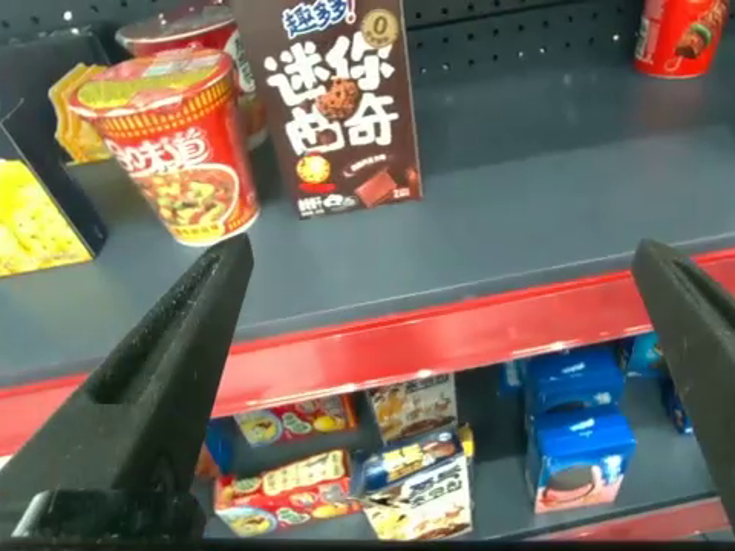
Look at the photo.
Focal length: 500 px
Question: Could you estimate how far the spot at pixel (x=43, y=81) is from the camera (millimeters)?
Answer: about 402 millimeters

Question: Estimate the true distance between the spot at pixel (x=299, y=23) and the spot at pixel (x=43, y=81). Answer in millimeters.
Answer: about 255 millimeters

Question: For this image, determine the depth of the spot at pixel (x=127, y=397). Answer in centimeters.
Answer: about 8.5 centimeters

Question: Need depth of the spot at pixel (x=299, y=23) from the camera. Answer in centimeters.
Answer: about 26.2 centimeters

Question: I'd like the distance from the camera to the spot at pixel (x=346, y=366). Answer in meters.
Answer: about 0.281 meters

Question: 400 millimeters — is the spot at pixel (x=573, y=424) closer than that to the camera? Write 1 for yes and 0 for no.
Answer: 0

